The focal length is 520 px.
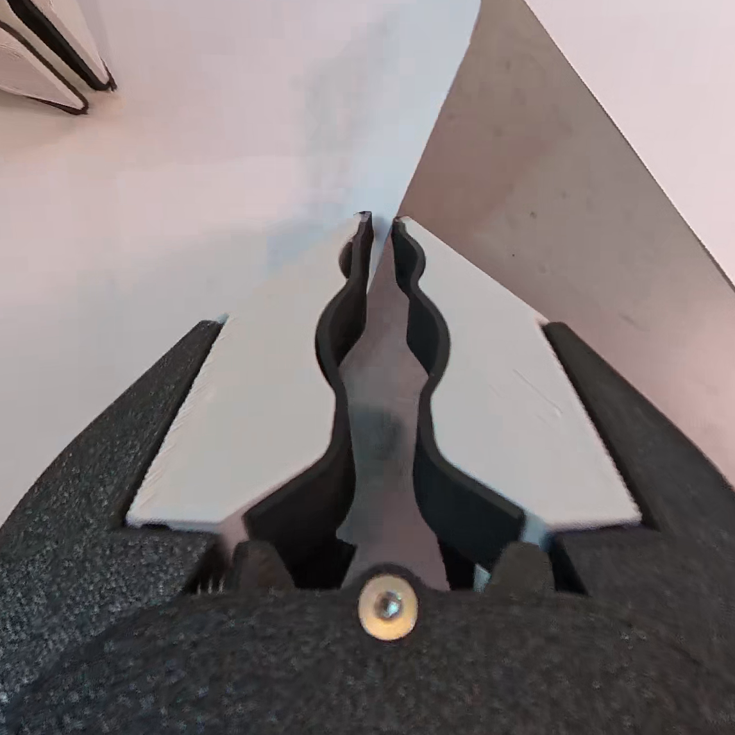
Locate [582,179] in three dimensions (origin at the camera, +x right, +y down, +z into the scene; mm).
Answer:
(76, -67, 169)

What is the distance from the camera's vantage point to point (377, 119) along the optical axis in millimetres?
164

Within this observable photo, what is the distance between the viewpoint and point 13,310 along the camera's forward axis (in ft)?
0.495

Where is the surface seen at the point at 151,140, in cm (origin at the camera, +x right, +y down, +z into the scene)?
(-6.9, -7.4, 15.7)

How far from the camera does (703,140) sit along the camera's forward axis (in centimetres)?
17.4

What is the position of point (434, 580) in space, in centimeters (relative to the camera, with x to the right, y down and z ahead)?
(1.9, 5.7, 15.7)

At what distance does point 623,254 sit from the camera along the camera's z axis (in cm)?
16.8

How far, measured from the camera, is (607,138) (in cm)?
17.1

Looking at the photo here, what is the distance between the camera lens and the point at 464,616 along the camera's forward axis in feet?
0.184

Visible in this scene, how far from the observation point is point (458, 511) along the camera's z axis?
75 mm

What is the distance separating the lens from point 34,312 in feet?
0.496

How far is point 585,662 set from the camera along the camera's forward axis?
5.3 centimetres
